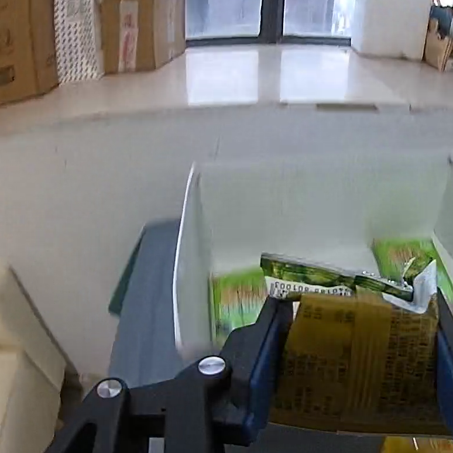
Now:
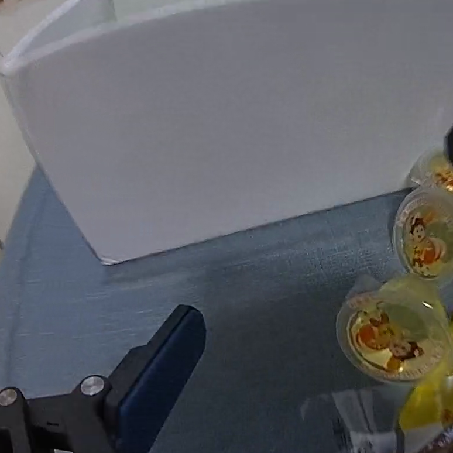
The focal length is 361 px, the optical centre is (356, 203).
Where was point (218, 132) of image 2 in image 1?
hidden
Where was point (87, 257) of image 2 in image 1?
hidden
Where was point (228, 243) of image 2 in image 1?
hidden
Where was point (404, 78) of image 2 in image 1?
hidden
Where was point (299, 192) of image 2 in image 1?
hidden
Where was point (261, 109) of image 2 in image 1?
hidden
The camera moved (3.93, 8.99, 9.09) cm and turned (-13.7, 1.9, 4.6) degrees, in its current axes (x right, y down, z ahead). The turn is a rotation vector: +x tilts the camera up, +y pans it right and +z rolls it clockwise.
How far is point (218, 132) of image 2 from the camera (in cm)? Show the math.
Same point in image 1: hidden, so can't triangulate
Estimated depth: about 13.7 cm
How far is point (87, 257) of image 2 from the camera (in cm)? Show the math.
Same point in image 1: hidden, so can't triangulate
Estimated depth: about 16.1 cm
